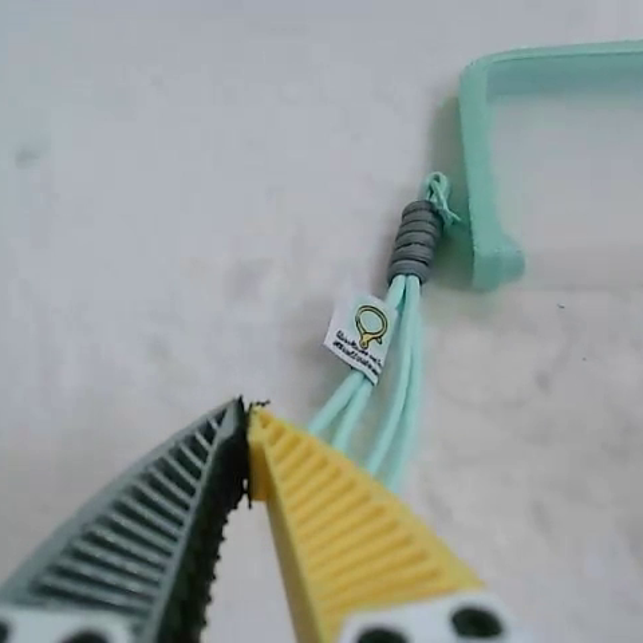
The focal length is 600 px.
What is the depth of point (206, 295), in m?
0.243
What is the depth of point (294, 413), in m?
0.216
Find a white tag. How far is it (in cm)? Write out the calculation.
Pixel: (362, 324)
Endpoints: (349, 365), (372, 296)
Span in pixels = sqrt((372 - 349)^2 + (365 - 296)^2) = 73 px
Physical span: about 2.7 cm
Distance from the camera = focal length * physical span / span in pixels = 600 * 2.7 / 73 = 22.2 cm
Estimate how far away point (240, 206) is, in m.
0.265
